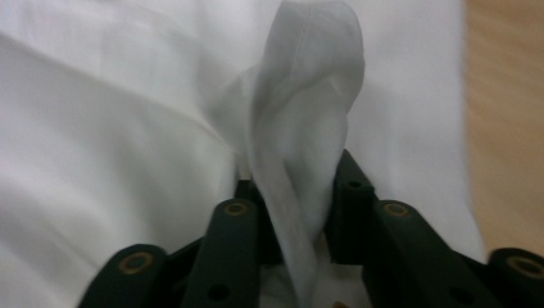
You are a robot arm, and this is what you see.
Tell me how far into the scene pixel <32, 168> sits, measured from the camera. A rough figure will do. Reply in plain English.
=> Maybe 114 mm.
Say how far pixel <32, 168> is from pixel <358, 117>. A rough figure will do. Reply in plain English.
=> Approximately 149 mm.
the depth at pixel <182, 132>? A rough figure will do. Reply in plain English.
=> That's 133 mm.
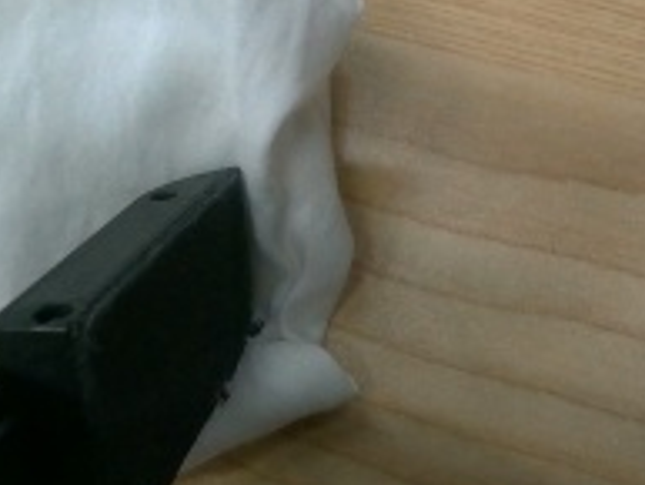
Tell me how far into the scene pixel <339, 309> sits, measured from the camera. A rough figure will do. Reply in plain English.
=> Maybe 101 mm.
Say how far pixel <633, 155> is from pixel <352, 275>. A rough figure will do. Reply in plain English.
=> Approximately 47 mm.
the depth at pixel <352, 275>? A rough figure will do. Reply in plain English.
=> That's 104 mm.
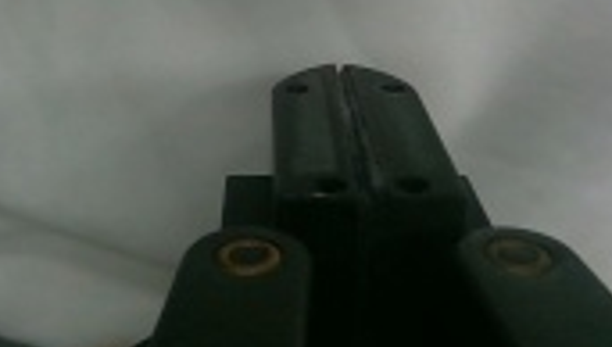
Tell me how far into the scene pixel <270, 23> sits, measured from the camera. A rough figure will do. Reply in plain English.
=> Maybe 162 mm.
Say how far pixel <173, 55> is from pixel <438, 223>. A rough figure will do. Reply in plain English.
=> Approximately 91 mm.
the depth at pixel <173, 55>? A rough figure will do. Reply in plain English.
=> That's 160 mm.
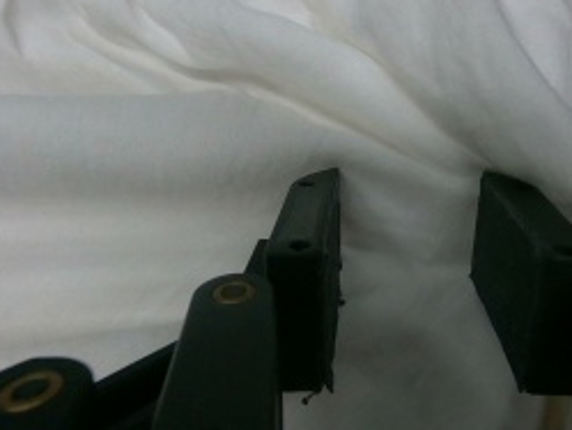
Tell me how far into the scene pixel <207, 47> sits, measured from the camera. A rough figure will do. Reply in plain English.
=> Maybe 134 mm.
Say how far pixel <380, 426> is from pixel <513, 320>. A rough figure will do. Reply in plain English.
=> Approximately 34 mm.
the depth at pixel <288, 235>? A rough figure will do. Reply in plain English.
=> That's 80 mm.
